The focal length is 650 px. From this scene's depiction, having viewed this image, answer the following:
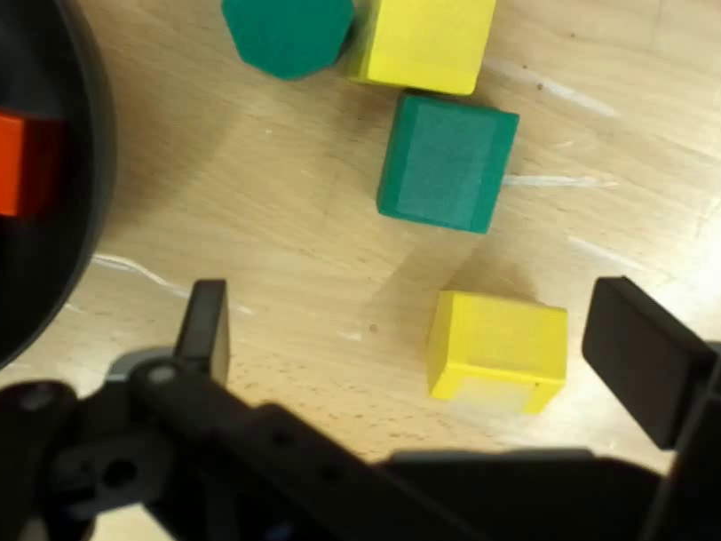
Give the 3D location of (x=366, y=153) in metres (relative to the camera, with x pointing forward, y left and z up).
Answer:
(0.242, -0.002, 0.043)

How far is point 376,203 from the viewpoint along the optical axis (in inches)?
8.90

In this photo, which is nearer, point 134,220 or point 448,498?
point 448,498

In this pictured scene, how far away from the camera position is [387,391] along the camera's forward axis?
0.268 meters

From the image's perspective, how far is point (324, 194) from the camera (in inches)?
9.66

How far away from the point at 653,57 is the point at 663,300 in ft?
0.292

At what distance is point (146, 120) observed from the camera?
237 mm

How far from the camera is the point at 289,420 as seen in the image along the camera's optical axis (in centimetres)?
9.3

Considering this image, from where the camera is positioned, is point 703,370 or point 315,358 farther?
point 315,358

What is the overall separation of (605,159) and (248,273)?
0.453ft

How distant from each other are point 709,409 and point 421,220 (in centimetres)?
13.0

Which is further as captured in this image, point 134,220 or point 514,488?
point 134,220

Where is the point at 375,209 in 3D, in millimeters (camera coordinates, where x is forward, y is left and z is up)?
(247, -5, 23)

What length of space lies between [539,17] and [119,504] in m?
0.202

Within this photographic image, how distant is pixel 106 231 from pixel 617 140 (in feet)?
0.633

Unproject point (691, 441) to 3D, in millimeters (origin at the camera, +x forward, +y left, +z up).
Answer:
(93, -45, -23)

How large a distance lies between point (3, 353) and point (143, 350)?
7.2 centimetres

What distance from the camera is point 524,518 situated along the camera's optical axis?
0.279 feet

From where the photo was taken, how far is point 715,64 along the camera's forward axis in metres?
0.235

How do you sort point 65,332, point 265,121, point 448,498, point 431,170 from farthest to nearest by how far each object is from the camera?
point 65,332 > point 265,121 > point 431,170 > point 448,498

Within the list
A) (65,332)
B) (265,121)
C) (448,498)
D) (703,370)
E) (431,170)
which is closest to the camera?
(448,498)

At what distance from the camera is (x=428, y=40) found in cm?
20.0

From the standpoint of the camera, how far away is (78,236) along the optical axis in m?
0.217
